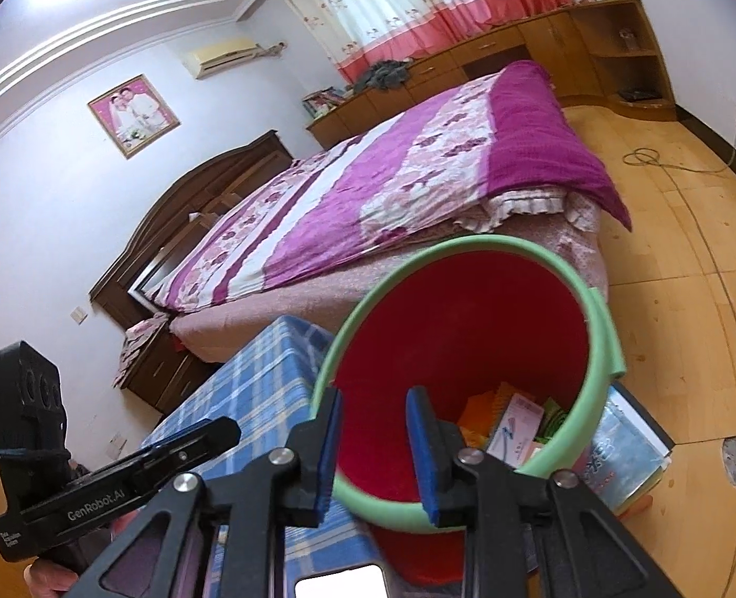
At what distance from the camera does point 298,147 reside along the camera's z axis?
292.5 cm

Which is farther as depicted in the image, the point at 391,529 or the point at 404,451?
the point at 404,451

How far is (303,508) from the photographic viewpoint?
0.06 m

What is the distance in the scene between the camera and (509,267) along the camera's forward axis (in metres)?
0.27

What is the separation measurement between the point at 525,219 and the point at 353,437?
393mm

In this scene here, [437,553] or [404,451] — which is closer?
[437,553]

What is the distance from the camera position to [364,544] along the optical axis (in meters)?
0.17

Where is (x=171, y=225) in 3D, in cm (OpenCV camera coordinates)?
(-134.1, -51.7, 187.4)

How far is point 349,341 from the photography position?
1.042 feet

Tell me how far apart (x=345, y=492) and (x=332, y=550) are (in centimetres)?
5.6

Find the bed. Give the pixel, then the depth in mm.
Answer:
(397,187), 648 mm

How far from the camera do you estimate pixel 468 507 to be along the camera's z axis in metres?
0.06

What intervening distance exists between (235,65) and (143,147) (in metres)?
1.42

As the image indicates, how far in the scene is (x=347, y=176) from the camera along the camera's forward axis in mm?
1275

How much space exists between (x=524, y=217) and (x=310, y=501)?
1.587 feet

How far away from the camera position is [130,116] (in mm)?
1639

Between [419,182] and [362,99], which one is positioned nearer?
[419,182]

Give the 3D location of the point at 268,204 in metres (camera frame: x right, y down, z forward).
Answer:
(-0.626, -0.601, 1.915)
